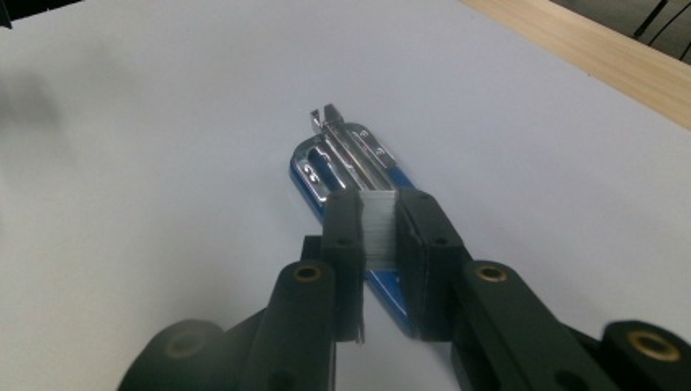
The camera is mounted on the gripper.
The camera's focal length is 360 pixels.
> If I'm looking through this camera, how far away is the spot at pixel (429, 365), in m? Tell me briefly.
Estimated at 0.163 meters.
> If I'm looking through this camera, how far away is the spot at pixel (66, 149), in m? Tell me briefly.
Estimated at 0.258 meters.
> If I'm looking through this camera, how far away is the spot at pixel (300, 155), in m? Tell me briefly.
Estimated at 0.218 meters.
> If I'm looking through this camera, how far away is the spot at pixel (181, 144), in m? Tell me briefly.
Estimated at 0.253 meters.
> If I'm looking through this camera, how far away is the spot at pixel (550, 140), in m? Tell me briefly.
Estimated at 0.232 meters.
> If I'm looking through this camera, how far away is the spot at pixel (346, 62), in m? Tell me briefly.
Estimated at 0.291 meters.
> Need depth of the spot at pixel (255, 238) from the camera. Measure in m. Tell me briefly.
The depth is 0.206 meters.
